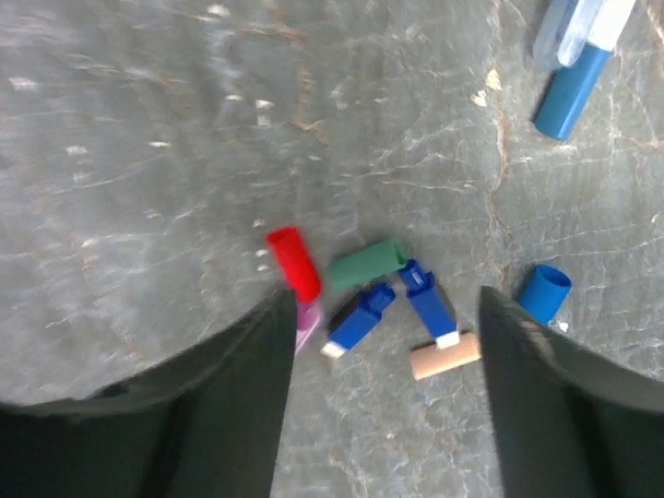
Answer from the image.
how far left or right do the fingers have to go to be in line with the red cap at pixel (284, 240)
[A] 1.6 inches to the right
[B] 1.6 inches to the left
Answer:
B
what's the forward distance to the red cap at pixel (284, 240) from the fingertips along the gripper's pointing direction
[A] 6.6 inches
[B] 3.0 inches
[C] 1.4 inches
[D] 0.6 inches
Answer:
C
